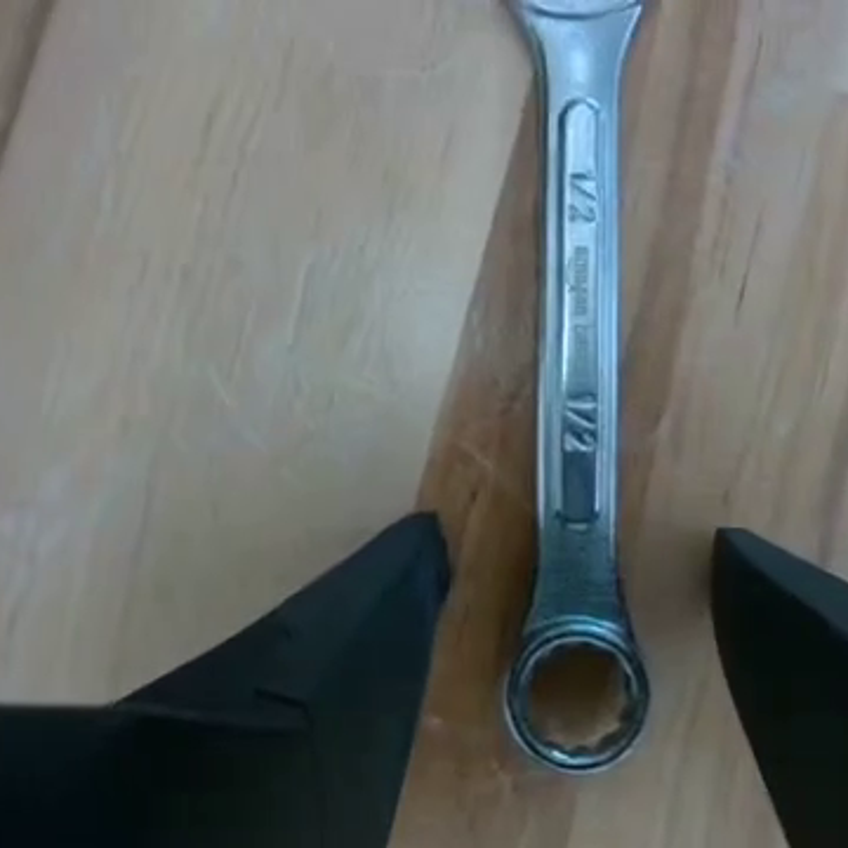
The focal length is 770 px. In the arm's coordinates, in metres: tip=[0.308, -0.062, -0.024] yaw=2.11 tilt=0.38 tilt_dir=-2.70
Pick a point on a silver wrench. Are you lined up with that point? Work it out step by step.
Silver wrench: pixel (580, 356)
Where the gripper would land: (567, 564)
Offset right in the picture ≈ -0.002 m
Offset up in the picture ≈ 0.027 m
Picture right, in the arm's axes = (cos(yaw), sin(yaw)) = (cos(2.11), sin(2.11)) = (-0.513, 0.858)
Picture up, in the arm's axes = (-sin(yaw), cos(yaw)) = (-0.858, -0.513)
Move = offset right × picture right + offset up × picture up = -0.002 × (-0.513, 0.858) + 0.027 × (-0.858, -0.513) = (-0.022, -0.016) m
Goal = tip + move = (0.308, -0.062) + (-0.022, -0.016) = (0.286, -0.078) m
Distance to move = √((-0.022)² + (-0.016)²) = 0.027 m
Lined up (within 0.02 m)? 0.027 ≥ 0.02, so no
